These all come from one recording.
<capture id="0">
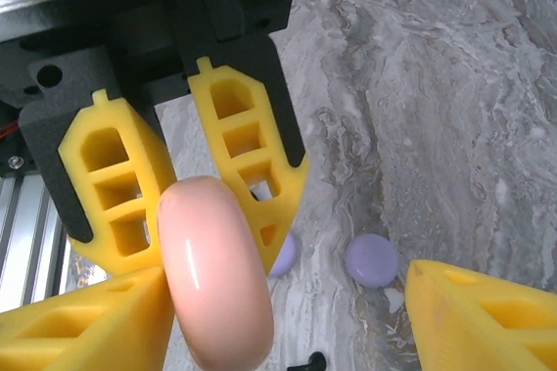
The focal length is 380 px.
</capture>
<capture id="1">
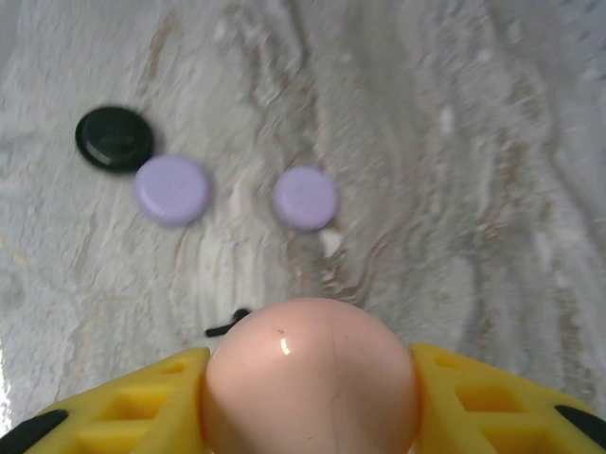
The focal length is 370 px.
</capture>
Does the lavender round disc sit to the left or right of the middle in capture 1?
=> left
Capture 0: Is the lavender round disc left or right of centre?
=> right
